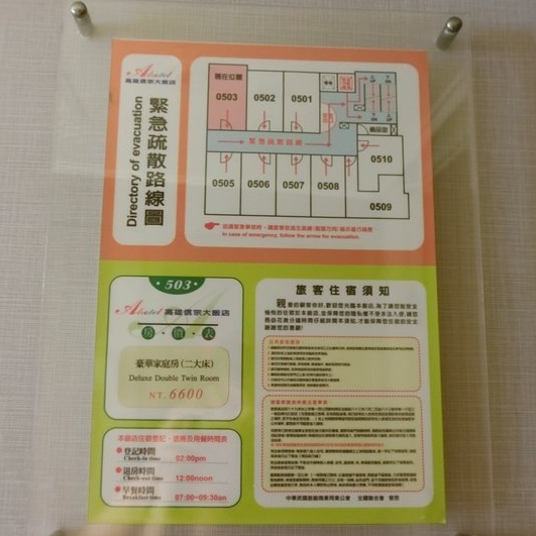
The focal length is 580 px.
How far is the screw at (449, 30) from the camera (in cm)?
41.4
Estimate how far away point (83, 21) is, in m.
0.394
